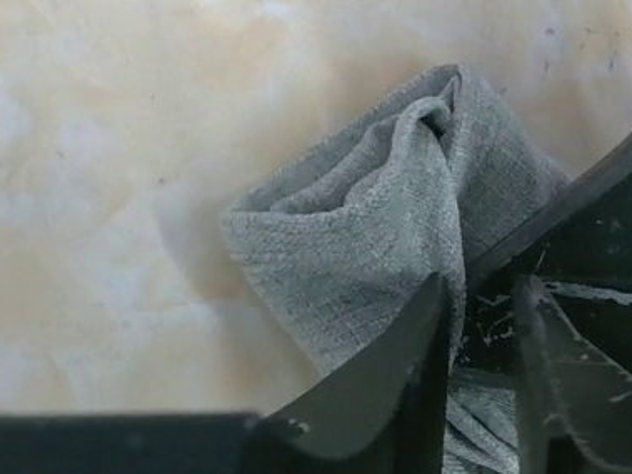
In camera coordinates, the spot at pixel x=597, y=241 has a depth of 0.133 m.
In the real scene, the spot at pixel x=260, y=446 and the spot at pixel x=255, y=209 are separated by 0.133 m, point to point.
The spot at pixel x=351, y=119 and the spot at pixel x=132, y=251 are 0.061 m apart.
